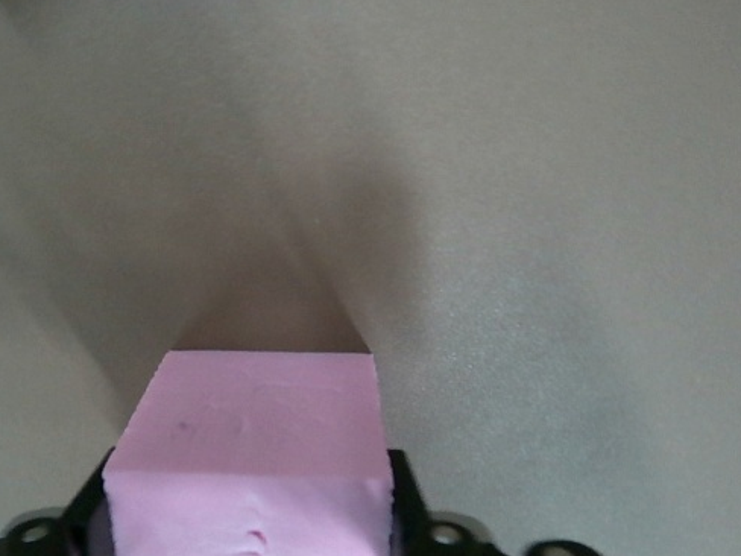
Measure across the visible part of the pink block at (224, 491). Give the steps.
Actual size ≈ 6.0 cm
Endpoints: (107, 491), (390, 491)
Apparent size = 390 − 107 = 283 px
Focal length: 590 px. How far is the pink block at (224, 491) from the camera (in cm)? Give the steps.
Distance = focal length × actual size ÷ apparent size = 590 × 6.0 ÷ 283 = 12.5 cm
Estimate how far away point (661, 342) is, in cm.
17.1
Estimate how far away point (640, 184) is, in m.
0.157
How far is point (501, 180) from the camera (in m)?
0.159
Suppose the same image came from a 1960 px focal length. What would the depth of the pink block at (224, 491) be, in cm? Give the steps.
Distance = focal length × actual size ÷ apparent size = 1960 × 6.0 ÷ 283 = 41.6 cm
